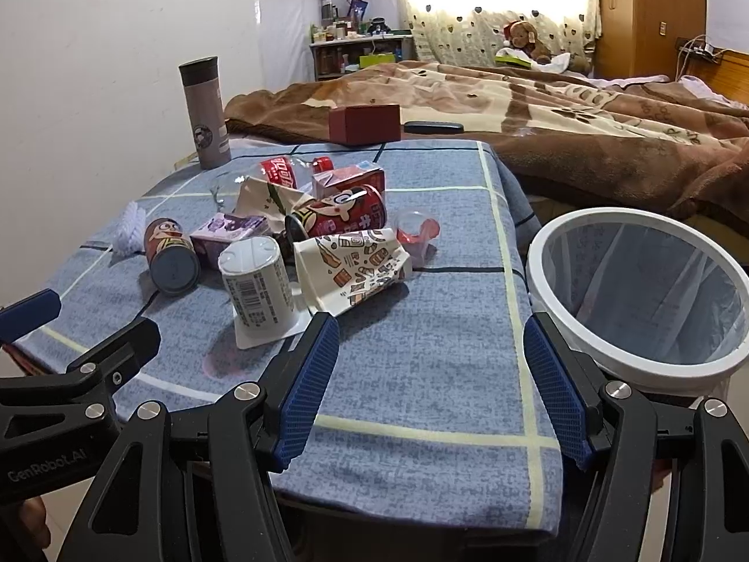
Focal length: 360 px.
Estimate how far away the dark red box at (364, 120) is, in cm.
59.1
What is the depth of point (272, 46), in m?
1.824
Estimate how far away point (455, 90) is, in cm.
112.9
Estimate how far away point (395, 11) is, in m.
2.400
